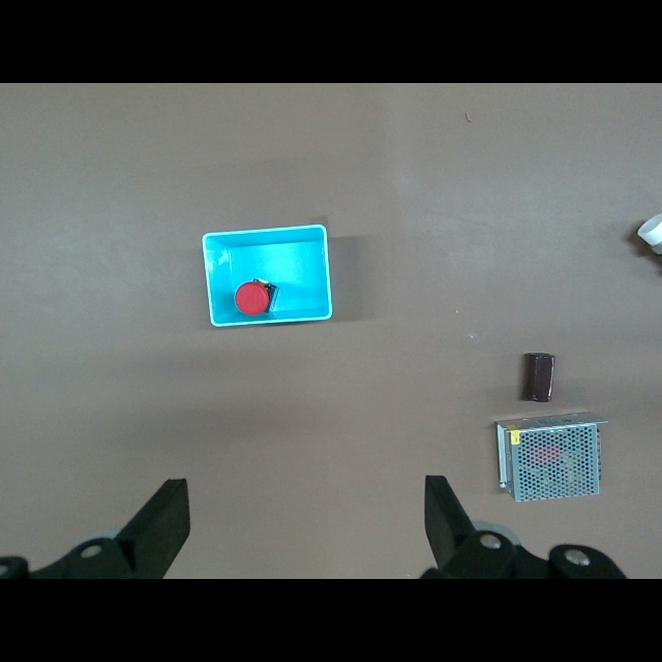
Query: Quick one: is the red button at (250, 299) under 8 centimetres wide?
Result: Yes.
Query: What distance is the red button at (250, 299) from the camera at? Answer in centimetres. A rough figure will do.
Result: 46 centimetres.
